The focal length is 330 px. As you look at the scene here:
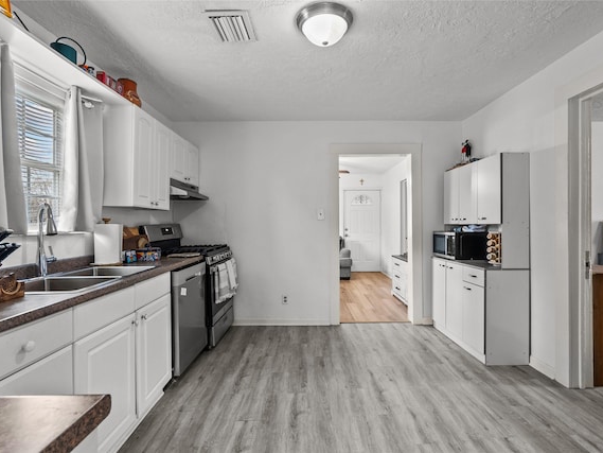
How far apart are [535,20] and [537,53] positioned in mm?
510

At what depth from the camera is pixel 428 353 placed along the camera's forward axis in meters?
3.12

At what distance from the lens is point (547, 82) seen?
8.74 feet

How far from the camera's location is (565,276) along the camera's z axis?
2474 mm

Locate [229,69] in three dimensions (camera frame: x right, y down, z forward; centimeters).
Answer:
(-58, -128, 271)

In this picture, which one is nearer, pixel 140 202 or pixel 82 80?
pixel 82 80

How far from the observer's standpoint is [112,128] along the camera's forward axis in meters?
2.58

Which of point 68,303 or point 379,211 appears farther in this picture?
point 379,211

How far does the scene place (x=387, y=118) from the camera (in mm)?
3953

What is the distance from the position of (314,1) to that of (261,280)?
2.99 metres

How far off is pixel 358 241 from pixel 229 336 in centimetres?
532

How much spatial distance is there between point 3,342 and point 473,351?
132 inches

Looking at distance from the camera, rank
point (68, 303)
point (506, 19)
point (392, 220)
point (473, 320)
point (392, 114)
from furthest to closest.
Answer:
point (392, 220)
point (392, 114)
point (473, 320)
point (506, 19)
point (68, 303)

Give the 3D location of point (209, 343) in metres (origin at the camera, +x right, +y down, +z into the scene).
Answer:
(-0.90, 1.14, 3.25)

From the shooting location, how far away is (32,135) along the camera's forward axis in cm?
212

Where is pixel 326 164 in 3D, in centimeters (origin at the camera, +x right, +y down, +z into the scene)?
(32, -76, 407)

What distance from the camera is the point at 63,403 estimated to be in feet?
1.67

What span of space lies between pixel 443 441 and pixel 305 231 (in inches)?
103

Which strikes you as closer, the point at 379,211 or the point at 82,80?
the point at 82,80

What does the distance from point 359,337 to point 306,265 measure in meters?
1.05

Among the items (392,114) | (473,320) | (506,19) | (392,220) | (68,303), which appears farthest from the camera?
(392,220)

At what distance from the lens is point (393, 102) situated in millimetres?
3431

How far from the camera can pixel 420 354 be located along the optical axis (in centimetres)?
310
